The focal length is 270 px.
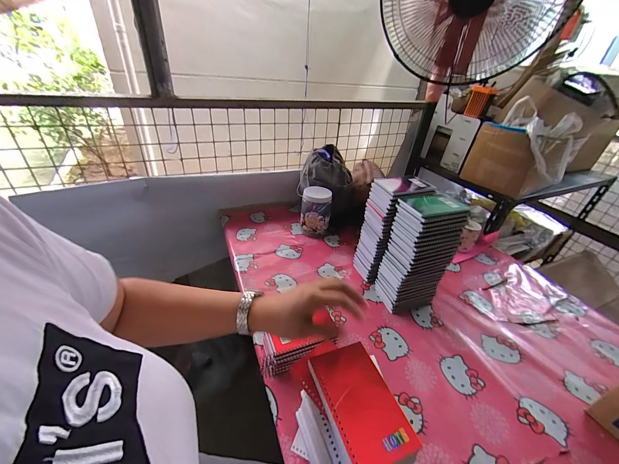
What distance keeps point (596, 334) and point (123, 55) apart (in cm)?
257.9

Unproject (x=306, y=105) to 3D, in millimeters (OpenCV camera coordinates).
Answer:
(-12, -462, 972)

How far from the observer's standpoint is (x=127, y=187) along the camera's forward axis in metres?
0.86

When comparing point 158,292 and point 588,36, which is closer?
point 158,292

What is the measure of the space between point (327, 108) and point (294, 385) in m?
0.93

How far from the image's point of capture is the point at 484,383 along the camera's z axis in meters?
0.55

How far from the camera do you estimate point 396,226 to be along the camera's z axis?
624mm

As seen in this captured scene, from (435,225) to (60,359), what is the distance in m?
0.58

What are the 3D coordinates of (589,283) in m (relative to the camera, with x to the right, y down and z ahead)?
(1.293, 0.235, 1.229)

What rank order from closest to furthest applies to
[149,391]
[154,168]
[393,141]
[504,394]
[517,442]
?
[149,391] < [517,442] < [504,394] < [154,168] < [393,141]

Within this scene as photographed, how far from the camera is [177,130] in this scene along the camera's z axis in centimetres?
84.2

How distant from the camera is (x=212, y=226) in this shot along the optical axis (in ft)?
3.34

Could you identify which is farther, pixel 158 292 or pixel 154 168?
pixel 154 168

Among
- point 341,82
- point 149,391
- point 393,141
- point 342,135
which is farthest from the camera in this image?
point 341,82

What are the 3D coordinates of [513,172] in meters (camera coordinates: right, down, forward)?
(0.669, -0.197, 0.873)

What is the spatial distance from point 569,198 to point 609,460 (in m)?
1.45

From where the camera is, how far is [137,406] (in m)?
0.20

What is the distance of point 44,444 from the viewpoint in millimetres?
147

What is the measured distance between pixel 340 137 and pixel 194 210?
2.138ft

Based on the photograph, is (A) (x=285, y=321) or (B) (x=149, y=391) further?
(A) (x=285, y=321)

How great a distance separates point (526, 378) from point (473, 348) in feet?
0.34

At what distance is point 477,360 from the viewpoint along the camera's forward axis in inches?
23.09

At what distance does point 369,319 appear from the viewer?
659 mm
